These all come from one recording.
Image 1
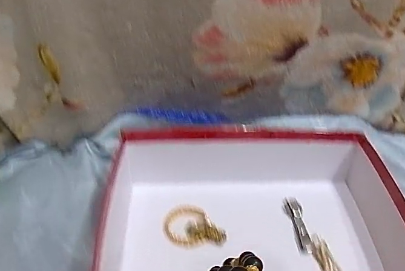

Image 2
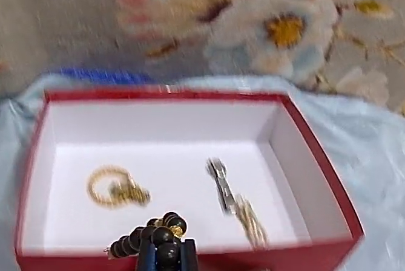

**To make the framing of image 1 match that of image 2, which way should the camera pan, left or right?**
Right.

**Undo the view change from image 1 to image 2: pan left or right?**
Left.

